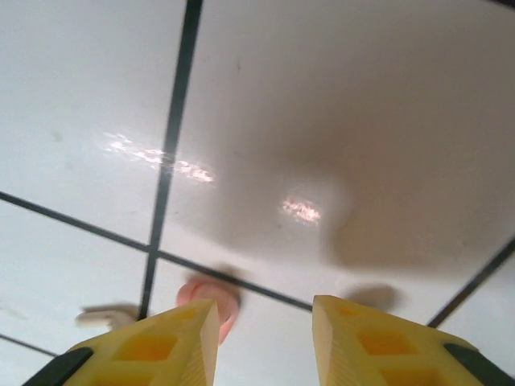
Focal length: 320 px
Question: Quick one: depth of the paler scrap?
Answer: 13.5 centimetres

